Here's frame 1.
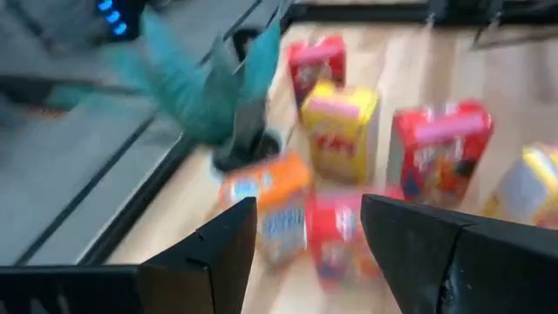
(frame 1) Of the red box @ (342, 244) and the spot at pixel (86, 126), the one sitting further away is the spot at pixel (86, 126).
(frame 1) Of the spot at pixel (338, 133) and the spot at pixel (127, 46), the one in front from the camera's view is the spot at pixel (338, 133).
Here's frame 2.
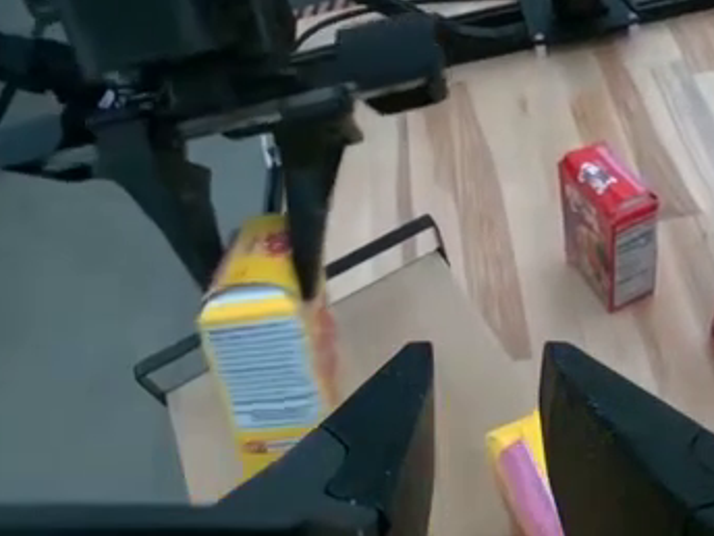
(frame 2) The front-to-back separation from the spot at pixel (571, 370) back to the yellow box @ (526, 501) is 0.122 m.
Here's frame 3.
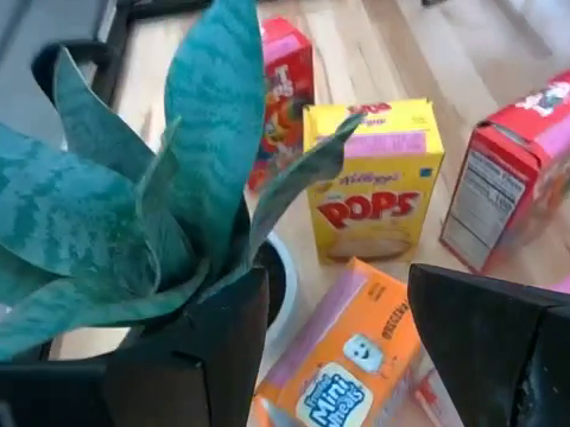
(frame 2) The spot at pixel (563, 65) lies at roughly 0.734 m from the camera.
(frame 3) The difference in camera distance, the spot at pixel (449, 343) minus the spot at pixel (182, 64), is -0.067 m.
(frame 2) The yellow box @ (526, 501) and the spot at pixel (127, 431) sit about 1.615 m from each other.
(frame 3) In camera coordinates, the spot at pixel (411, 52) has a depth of 0.476 m.
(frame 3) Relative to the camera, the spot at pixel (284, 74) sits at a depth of 0.272 m.
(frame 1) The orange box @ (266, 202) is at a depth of 0.239 m.
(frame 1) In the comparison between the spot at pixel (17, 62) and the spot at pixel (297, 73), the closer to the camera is the spot at pixel (297, 73).
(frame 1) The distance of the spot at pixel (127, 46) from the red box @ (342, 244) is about 3.354 m.
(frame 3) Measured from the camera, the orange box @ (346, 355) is 0.151 m away.
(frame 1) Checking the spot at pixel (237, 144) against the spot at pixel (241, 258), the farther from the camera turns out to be the spot at pixel (237, 144).
